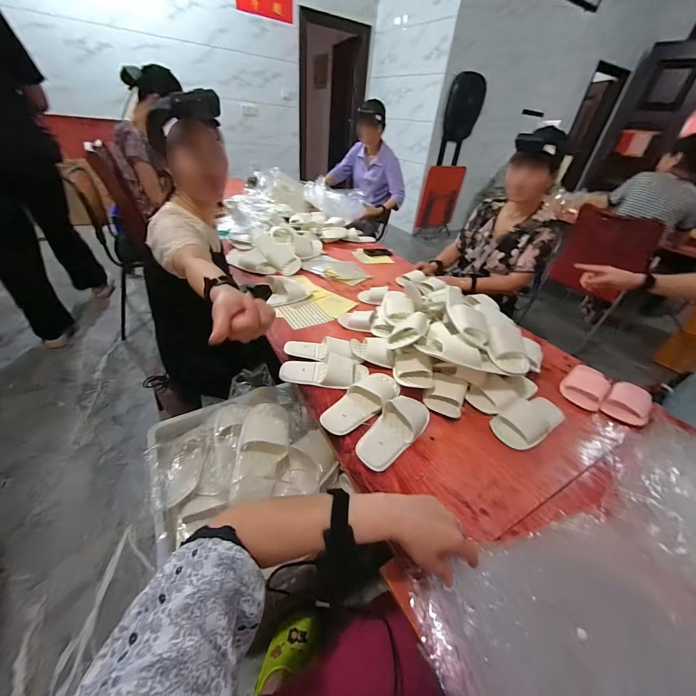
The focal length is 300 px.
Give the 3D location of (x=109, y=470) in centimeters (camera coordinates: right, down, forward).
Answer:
(-86.5, 44.4, 110.6)

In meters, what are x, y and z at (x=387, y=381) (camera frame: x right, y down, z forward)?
(0.106, 0.090, 0.823)

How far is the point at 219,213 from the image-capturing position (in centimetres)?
195.4

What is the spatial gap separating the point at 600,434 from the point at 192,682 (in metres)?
0.934

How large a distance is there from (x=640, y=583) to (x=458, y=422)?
0.384 m

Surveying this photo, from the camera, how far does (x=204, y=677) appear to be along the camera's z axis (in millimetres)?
221

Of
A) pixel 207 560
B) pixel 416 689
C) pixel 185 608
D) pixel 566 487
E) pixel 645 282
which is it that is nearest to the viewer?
pixel 185 608

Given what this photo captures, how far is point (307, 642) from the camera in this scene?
2.417 feet

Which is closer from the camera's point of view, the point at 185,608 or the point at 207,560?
the point at 185,608

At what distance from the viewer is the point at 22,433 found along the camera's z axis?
1.221m

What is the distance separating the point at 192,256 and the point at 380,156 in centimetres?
208.8

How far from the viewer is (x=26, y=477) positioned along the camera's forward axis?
1057mm

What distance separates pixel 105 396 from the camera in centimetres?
143.5

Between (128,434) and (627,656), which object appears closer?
(627,656)

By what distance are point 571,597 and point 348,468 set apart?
0.399 metres

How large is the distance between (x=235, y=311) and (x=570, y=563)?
661 millimetres

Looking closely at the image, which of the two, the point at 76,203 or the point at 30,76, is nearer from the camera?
the point at 30,76

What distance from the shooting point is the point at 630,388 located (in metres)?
0.927

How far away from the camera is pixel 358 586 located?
2.302 ft

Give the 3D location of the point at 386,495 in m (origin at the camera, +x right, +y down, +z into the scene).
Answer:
(0.050, 0.190, 0.393)

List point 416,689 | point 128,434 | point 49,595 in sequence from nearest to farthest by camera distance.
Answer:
1. point 416,689
2. point 49,595
3. point 128,434

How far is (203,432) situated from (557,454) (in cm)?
83.9

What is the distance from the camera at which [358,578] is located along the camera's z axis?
710mm
